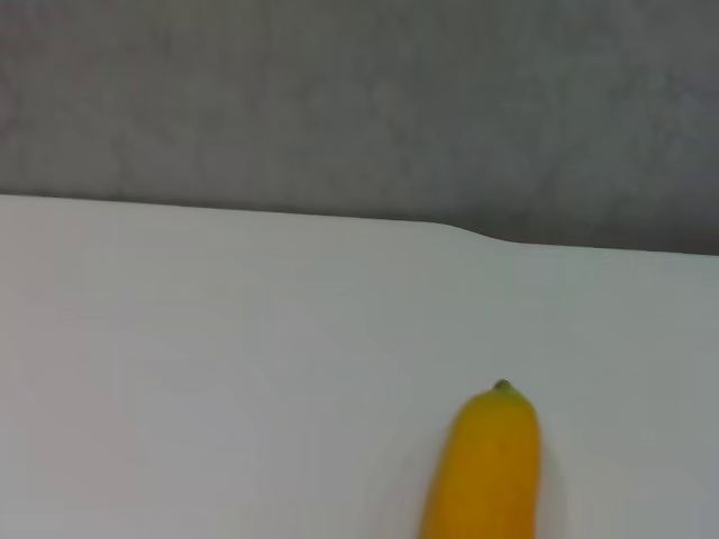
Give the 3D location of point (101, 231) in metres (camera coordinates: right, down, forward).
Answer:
(-0.161, -0.026, 0.443)

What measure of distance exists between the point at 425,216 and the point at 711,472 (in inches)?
10.04

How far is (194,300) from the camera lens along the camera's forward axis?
38.1cm

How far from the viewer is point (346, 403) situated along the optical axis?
0.314 meters

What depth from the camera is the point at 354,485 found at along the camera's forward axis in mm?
272

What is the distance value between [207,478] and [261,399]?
51 mm

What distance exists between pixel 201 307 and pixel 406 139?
18.1 centimetres

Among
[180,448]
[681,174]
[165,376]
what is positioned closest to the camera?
[180,448]

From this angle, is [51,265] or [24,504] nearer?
[24,504]

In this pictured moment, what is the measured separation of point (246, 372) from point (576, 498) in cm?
15.6

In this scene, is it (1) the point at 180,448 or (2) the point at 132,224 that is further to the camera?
(2) the point at 132,224

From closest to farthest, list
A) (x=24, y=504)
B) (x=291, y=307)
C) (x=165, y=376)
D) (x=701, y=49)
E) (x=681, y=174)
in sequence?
(x=24, y=504)
(x=165, y=376)
(x=291, y=307)
(x=701, y=49)
(x=681, y=174)

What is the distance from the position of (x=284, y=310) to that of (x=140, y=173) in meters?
0.172

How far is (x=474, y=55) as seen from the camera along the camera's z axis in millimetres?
430

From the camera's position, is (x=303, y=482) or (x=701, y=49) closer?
(x=303, y=482)

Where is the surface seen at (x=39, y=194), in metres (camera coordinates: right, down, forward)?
(-0.220, -0.055, 0.487)

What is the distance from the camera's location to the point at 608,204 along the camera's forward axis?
1.581ft

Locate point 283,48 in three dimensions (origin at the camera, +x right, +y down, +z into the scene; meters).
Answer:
(-0.043, -0.140, 0.430)

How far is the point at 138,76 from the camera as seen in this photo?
441 millimetres

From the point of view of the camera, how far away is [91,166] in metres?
0.474

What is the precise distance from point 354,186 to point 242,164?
79mm

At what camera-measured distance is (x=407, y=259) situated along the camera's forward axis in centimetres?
43.3

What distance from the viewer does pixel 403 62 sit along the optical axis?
1.420ft
